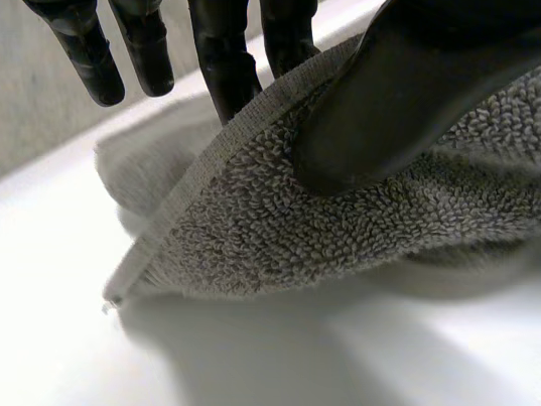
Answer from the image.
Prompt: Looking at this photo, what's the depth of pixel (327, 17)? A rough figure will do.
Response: Roughly 25in from the viewpoint.

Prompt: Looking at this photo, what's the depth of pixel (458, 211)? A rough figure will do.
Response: Roughly 5in from the viewpoint.

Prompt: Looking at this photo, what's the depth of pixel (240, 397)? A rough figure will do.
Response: Roughly 6in from the viewpoint.

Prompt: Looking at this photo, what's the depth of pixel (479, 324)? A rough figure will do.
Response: Roughly 5in from the viewpoint.

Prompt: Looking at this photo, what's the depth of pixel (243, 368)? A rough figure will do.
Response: Roughly 6in from the viewpoint.

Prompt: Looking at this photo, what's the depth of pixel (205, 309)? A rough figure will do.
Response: Roughly 7in from the viewpoint.

